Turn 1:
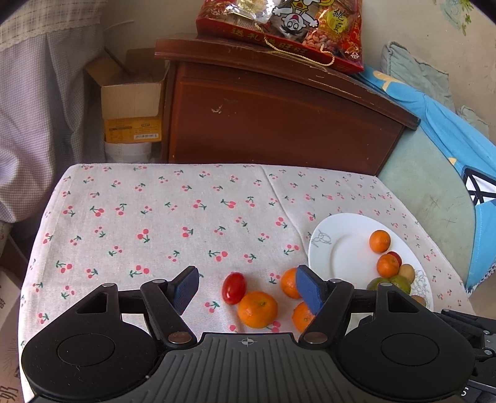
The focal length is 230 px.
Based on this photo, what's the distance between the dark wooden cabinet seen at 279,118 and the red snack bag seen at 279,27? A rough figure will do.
roughly 25 cm
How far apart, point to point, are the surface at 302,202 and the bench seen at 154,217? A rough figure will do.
Just about 19 cm.
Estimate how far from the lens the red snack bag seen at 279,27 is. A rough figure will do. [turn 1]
Close to 36 cm.
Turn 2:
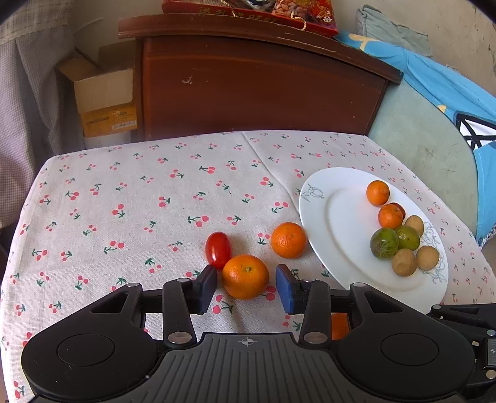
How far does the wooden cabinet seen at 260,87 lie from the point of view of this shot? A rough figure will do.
Depth: 30 cm.
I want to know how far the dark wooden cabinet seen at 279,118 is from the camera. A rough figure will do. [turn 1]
The depth is 32 cm.
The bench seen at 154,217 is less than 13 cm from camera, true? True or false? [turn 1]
False.
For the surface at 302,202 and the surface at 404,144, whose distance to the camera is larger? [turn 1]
The surface at 404,144 is the more distant one.
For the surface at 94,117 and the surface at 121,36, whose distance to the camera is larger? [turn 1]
The surface at 121,36 is further away.
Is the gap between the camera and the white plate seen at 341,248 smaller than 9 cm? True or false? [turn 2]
False.
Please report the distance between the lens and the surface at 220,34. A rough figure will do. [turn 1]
It's roughly 38 cm from the lens.
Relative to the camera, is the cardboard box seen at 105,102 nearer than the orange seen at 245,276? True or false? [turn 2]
False.
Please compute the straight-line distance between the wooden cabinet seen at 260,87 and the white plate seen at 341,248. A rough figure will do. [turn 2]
It's about 25 cm.
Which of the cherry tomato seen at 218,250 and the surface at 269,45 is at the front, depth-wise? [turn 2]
The cherry tomato seen at 218,250, I think.
